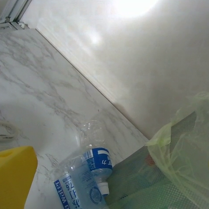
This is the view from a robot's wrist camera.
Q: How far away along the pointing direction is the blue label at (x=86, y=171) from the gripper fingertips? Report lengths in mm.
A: 140 millimetres forward.
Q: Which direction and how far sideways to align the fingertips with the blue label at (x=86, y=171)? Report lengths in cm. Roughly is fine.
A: Roughly 7 centimetres left for the blue label at (x=86, y=171).
